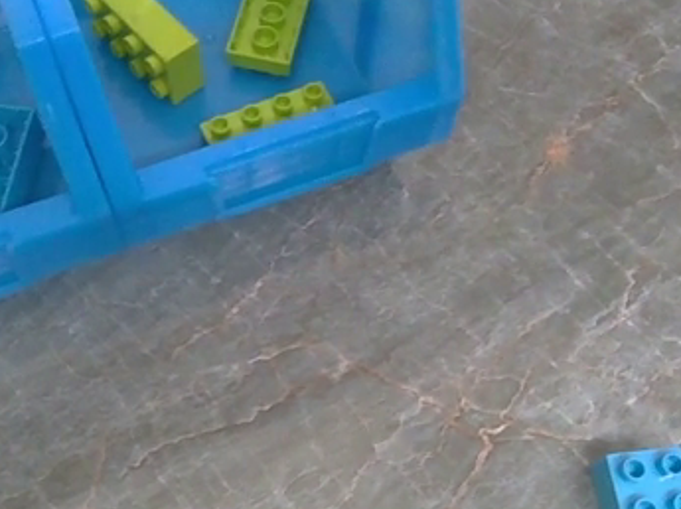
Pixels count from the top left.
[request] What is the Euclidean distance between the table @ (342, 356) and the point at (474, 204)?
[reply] 10.1 cm
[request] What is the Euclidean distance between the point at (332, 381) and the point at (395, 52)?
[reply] 14.8 cm
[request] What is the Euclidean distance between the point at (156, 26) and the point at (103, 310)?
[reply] 13.4 cm
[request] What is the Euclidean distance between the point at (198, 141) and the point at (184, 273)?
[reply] 6.9 cm
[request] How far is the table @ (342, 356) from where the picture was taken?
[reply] 33.5 cm
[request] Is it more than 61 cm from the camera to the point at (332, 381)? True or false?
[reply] false
